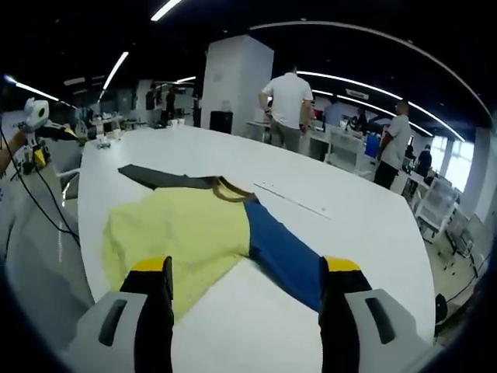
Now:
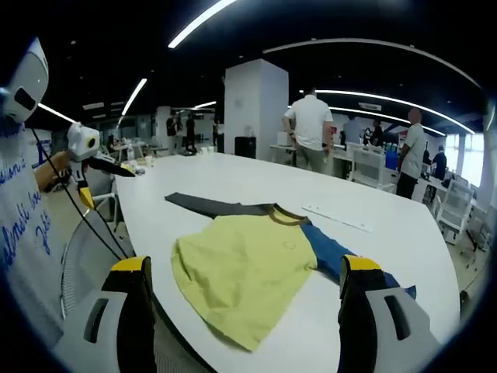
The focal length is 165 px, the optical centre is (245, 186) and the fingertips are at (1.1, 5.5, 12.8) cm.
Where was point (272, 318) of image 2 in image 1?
[185, 302]
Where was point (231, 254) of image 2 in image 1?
[159, 228]
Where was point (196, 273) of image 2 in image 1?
[117, 244]
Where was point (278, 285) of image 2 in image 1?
[199, 267]
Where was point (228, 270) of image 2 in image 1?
[150, 244]
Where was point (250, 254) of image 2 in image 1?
[176, 229]
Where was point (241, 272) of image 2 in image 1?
[162, 248]
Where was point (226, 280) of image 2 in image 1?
[143, 255]
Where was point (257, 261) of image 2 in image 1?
[183, 238]
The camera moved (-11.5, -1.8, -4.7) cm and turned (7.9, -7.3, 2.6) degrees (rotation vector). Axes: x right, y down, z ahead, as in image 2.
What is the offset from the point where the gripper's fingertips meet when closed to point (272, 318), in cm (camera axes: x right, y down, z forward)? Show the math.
In image 1: (185, 302)
Lens distortion: too large to triangulate
Depth: about 20.9 cm
Right of the camera: about 4.4 cm
Down from the camera: about 22.2 cm
Offset = (right, down, depth) - fingertips = (4.4, 22.2, 20.9) - (1.1, 5.5, 12.8) = (3.3, 16.7, 8.1) cm
Between the fingers? no
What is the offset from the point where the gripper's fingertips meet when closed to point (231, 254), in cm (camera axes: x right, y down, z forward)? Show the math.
In image 1: (159, 228)
Lens distortion: too large to triangulate
Depth: about 36.9 cm
Right of the camera: about -3.4 cm
Down from the camera: about 16.1 cm
Offset = (right, down, depth) - fingertips = (-3.4, 16.1, 36.9) - (1.1, 5.5, 12.8) = (-4.5, 10.6, 24.1) cm
Between the fingers? no
